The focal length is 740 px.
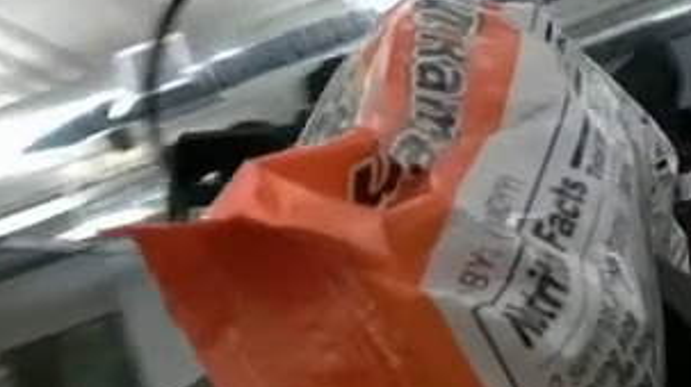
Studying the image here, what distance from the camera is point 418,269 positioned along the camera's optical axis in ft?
0.21

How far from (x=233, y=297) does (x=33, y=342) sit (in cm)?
526.9

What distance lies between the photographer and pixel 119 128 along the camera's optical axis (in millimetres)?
4469

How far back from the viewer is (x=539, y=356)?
0.209 feet

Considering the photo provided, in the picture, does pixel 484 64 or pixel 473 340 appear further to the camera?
pixel 484 64

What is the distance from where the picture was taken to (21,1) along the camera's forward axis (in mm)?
3480

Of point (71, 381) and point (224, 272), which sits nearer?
point (224, 272)

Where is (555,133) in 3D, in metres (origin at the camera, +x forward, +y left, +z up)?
(0.079, -0.023, 0.007)

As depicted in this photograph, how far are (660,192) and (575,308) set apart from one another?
0.04 m

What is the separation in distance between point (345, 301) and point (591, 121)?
1.51 inches

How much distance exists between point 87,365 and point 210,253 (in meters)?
5.27

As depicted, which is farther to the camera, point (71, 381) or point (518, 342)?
point (71, 381)

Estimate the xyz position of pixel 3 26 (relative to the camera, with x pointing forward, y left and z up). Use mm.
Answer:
(3620, 1613, 801)

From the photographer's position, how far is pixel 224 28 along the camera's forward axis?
13.668 feet

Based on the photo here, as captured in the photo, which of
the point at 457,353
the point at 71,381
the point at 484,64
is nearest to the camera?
the point at 457,353

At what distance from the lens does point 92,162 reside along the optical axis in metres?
4.65

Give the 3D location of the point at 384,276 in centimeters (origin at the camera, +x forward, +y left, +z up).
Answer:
(6.4, -0.4, -0.7)

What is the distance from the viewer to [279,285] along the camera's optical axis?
0.07 meters

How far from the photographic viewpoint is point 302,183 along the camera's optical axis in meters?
0.07

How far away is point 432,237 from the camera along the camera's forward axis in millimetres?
67

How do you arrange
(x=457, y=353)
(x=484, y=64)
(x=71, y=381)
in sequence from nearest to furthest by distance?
(x=457, y=353) → (x=484, y=64) → (x=71, y=381)

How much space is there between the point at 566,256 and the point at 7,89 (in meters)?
4.49
